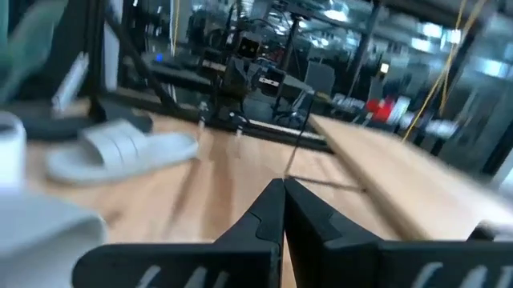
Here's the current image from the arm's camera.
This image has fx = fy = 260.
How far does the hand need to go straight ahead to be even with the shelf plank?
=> approximately 0.24 meters
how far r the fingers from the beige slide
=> approximately 0.36 meters
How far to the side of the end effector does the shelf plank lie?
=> 0.18 meters right
